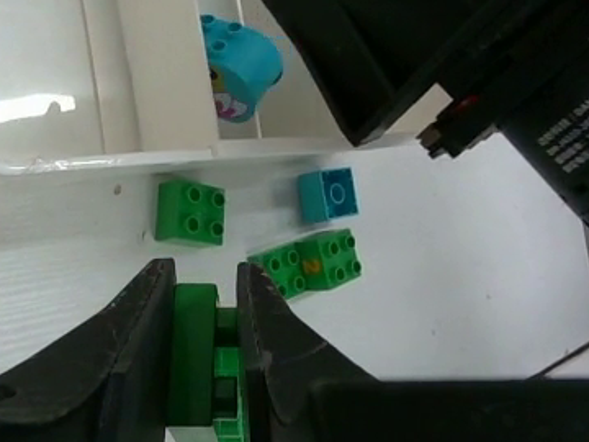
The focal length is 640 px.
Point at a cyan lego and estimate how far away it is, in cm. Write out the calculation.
Location: (246, 66)
Opposite edges: (238, 23), (254, 112)
Size in the image = sqrt((254 - 238)^2 + (112 - 23)^2) = 90 px
Actual size ≈ 4.7 cm
Depth = focal length * actual size / size in the image = 640 * 4.7 / 90 = 33.4 cm
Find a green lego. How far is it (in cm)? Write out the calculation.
Location: (192, 208)
Opposite edges: (158, 209), (223, 215)
Size in the image = sqrt((223 - 158)^2 + (215 - 209)^2) = 65 px
Actual size ≈ 3.5 cm
Depth = focal length * actual size / size in the image = 640 * 3.5 / 65 = 34.5 cm
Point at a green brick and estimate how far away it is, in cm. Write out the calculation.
Location: (282, 262)
Opposite edges: (272, 250), (287, 296)
Size in the image = sqrt((287 - 272)^2 + (296 - 250)^2) = 48 px
Actual size ≈ 2.9 cm
Depth = focal length * actual size / size in the image = 640 * 2.9 / 48 = 38.7 cm
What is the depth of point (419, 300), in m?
0.485
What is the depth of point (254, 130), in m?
0.393
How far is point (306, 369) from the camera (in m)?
0.084
